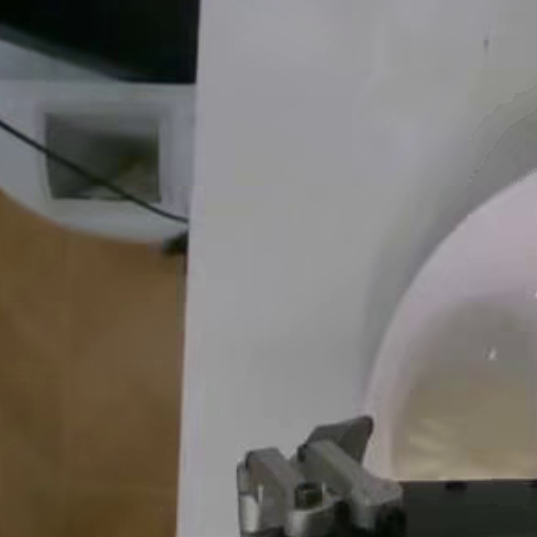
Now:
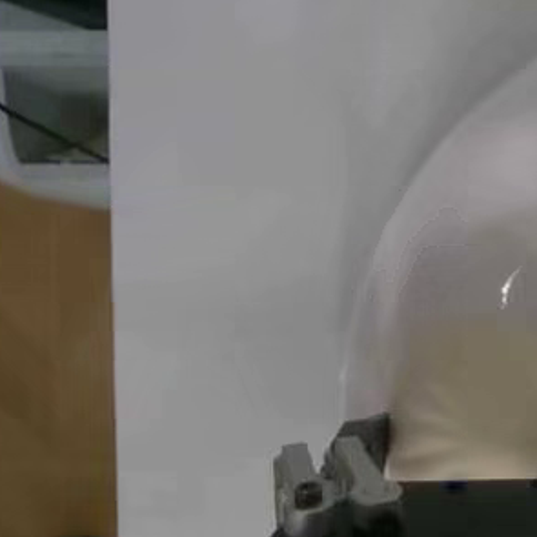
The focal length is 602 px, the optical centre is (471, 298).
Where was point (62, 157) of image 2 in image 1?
[92, 194]
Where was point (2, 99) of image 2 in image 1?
[43, 141]
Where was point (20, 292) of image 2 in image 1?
[36, 313]
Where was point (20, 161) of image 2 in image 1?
[53, 196]
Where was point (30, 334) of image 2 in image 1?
[42, 353]
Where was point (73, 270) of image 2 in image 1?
[88, 294]
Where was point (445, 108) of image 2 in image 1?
[455, 198]
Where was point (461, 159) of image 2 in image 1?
[467, 240]
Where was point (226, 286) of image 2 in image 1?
[282, 327]
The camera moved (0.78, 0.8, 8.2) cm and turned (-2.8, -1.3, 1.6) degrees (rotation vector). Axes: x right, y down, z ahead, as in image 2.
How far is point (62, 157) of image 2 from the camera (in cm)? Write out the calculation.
Same point in image 1: (92, 194)
Lens distortion: too large to triangulate
Depth by eye ~ 83.2 cm
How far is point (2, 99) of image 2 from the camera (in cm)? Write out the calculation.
Same point in image 1: (43, 141)
Lens distortion: too large to triangulate
Depth by eye ~ 77.4 cm
